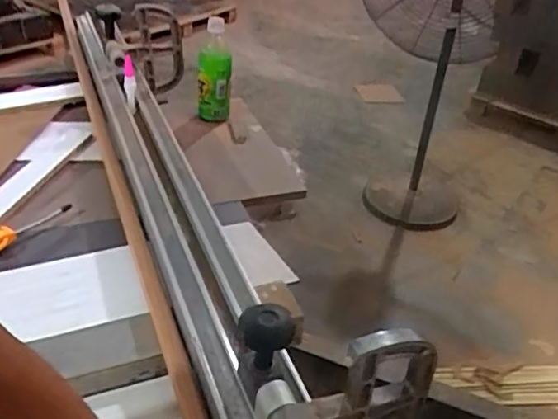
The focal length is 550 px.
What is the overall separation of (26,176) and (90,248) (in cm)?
24.2

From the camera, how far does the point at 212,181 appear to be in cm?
103.2

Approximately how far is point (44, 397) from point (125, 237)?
45.1 cm

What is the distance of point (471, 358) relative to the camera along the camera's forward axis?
1.763 meters

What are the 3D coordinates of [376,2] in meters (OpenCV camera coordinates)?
(0.428, -0.908, 2.422)

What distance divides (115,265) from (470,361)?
1340 millimetres

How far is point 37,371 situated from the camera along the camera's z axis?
0.354 meters

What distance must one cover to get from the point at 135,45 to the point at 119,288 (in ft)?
1.774

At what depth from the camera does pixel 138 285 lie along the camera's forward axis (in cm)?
71.6

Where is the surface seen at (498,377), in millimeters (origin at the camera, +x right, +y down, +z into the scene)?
(659, 503, 1659)

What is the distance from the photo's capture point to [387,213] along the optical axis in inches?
89.09

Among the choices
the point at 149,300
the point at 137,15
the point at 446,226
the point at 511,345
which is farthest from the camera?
the point at 446,226

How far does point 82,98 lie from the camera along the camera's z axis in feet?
3.649

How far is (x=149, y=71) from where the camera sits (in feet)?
3.525

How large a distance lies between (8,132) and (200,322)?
681mm

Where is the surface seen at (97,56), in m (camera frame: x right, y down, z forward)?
(-0.363, -0.307, 1.111)

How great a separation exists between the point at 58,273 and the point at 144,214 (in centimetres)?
14.1

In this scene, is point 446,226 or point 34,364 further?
point 446,226

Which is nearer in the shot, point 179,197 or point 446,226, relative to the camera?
point 179,197

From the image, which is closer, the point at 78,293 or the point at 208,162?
the point at 78,293

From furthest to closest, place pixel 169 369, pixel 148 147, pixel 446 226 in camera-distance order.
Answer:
pixel 446 226 > pixel 148 147 > pixel 169 369

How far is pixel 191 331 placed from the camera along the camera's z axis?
598mm

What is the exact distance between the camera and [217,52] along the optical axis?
106.1cm
